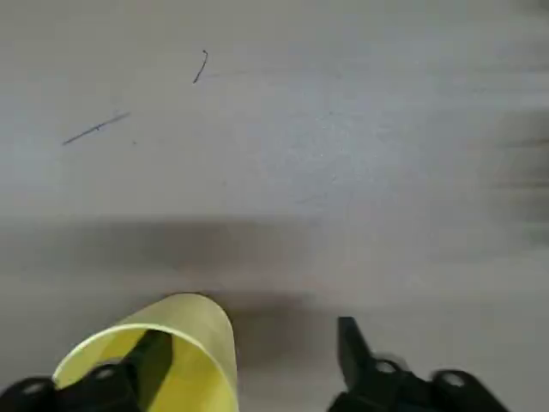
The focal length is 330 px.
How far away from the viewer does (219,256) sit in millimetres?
208

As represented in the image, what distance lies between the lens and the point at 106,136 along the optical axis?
0.203 metres

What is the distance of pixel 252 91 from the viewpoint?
203 millimetres

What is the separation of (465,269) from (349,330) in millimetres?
126

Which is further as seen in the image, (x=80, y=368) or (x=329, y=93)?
(x=329, y=93)

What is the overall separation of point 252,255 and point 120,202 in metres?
0.088

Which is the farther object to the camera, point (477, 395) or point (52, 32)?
point (52, 32)

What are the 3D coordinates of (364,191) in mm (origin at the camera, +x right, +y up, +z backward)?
(56, 10, -208)

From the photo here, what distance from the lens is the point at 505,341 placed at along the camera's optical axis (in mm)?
215

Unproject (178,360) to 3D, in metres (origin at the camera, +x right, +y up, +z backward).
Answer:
(-0.058, -0.092, -0.199)

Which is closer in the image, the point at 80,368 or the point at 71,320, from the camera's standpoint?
the point at 80,368

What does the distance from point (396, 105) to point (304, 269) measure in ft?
0.383

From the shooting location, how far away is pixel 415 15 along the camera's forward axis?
20.2 cm

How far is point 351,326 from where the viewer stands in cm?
13.1

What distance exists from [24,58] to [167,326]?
0.608 ft

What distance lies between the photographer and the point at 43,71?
0.199 metres

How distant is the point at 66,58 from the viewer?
19.9 centimetres
